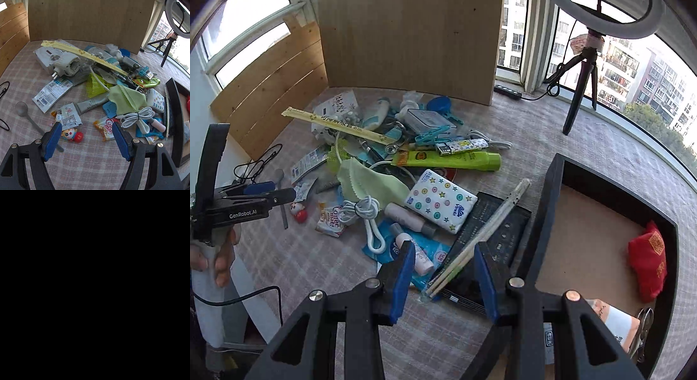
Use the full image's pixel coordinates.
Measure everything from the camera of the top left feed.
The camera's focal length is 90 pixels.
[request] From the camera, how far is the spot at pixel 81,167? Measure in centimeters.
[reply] 14.2 centimeters.
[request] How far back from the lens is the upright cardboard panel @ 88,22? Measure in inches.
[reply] 10.8 inches.
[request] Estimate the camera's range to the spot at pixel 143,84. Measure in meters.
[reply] 0.222 meters.
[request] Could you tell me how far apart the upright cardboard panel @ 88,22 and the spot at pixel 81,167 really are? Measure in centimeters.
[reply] 46.9 centimeters.
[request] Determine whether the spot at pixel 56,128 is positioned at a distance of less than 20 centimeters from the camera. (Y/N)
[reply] Y.
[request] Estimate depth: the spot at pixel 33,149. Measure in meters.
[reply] 0.051 meters.
